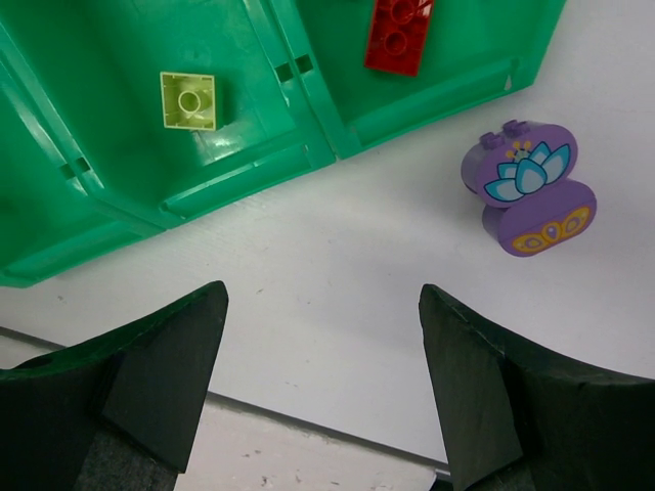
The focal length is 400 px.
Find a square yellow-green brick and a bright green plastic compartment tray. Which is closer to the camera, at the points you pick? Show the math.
Square yellow-green brick: pixel (187, 92), depth ≈ 23.7 cm
Bright green plastic compartment tray: pixel (96, 178), depth ≈ 20.1 cm
Compare the depths: 20.1 < 23.7
Closer: bright green plastic compartment tray
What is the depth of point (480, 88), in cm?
22.1
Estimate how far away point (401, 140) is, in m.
0.27
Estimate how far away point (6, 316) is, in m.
0.33
